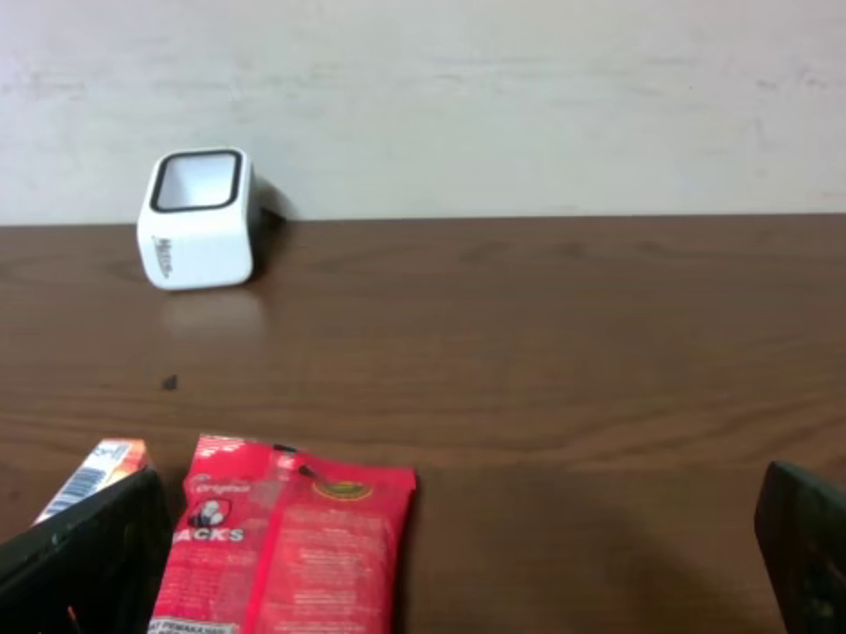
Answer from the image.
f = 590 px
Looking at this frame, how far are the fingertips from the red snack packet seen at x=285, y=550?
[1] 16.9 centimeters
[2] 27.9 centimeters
[1] 16.9 centimeters
